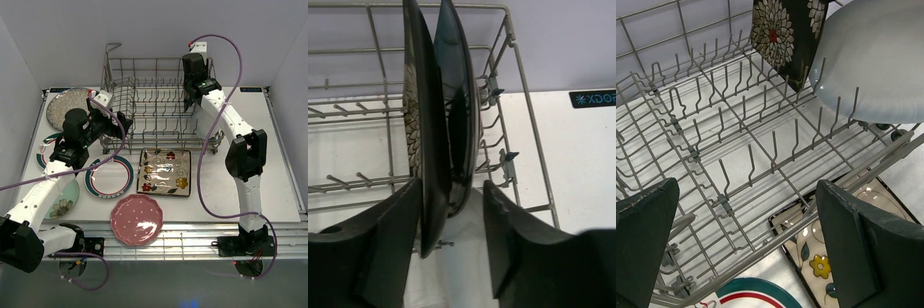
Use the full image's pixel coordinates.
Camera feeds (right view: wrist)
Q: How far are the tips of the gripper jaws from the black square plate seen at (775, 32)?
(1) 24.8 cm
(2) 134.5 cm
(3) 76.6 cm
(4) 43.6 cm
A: 4
